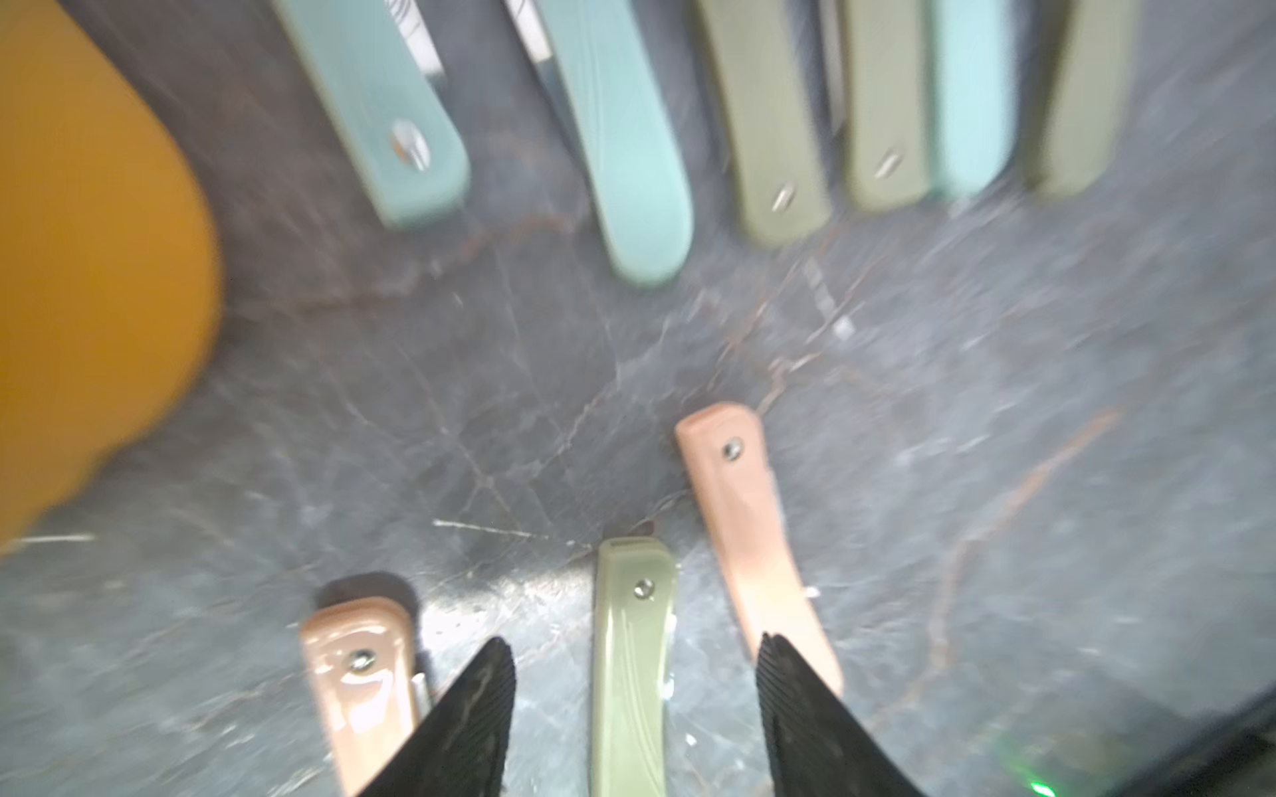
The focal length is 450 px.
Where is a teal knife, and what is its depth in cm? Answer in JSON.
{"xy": [387, 114], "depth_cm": 8.7}
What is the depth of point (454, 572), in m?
0.114
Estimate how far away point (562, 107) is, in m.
0.098
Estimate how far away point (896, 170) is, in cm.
11.4
